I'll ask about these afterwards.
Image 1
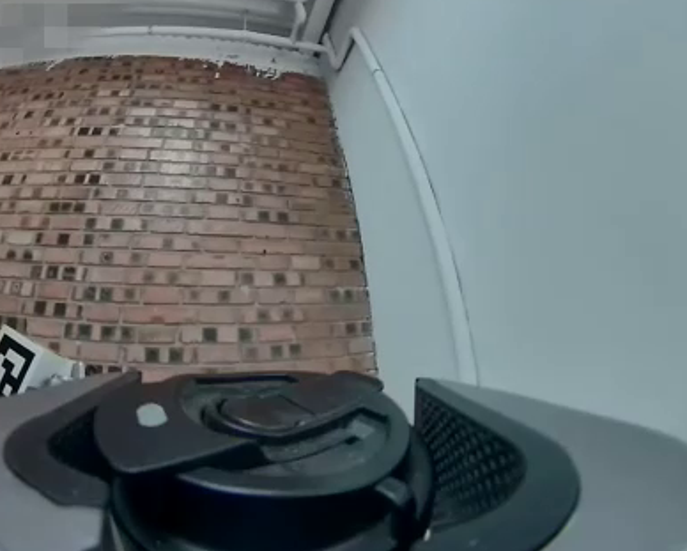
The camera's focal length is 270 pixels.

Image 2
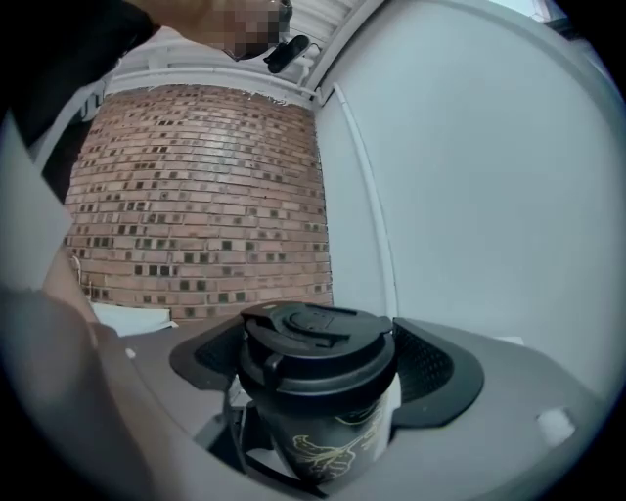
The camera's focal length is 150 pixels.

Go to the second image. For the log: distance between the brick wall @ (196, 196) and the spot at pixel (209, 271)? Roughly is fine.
38 centimeters
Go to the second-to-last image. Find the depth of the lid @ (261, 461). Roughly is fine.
7 centimeters
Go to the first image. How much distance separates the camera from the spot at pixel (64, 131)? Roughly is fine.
60 centimeters
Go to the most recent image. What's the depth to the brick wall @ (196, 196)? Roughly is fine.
59 centimeters
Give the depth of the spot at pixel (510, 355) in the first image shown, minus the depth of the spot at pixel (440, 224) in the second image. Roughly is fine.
17 centimeters
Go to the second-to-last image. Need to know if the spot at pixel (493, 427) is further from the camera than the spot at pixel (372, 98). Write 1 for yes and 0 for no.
0
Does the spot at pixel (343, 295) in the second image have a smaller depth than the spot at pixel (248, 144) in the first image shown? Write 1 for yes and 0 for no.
1
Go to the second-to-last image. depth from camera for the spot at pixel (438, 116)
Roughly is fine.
68 centimeters
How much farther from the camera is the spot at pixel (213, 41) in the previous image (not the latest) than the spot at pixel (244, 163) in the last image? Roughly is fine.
31 centimeters
